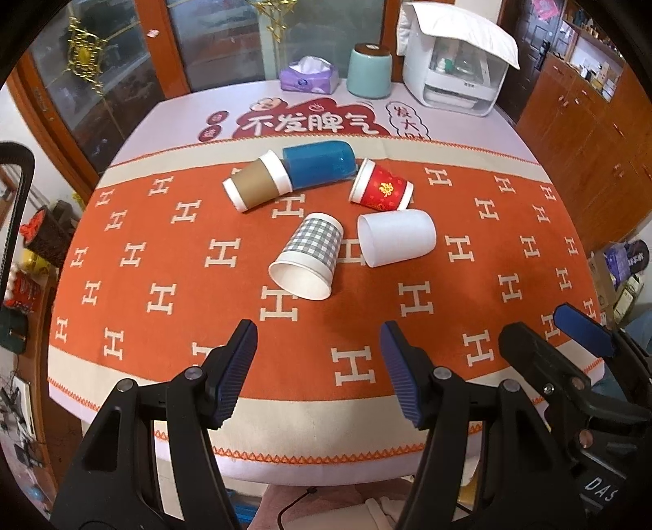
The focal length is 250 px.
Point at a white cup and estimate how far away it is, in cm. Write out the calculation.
Position in the image: (401, 234)
Opposite edges: (392, 211), (402, 260)
Size in pixels = √((402 - 392)² + (260 - 211)²) = 50 px
Physical size ≈ 6.5 cm
Distance = focal length · physical size / size in pixels = 250 · 6.5 / 50 = 32.5 cm
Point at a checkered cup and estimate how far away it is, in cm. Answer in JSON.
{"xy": [304, 267], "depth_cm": 26.2}
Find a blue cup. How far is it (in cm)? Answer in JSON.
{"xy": [322, 162], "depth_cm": 36.2}
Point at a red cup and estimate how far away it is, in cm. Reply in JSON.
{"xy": [379, 190], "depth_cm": 33.3}
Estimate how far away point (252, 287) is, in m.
0.326
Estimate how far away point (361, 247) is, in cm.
34.7
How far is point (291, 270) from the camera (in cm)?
29.6
